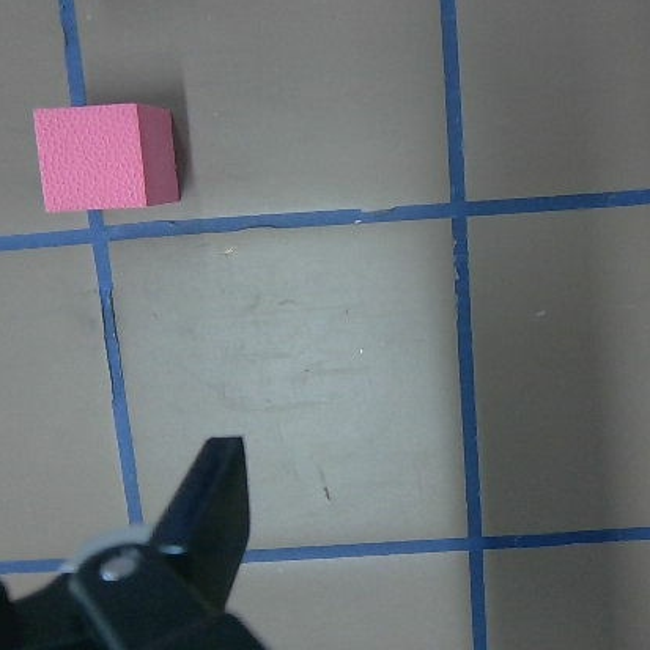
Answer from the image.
Input: In this picture, how far from the camera is the pinkish-red block, in cm?
Output: 42.0
Input: How wide is the pinkish-red block from the gripper's point of view, in cm?
Output: 8.0
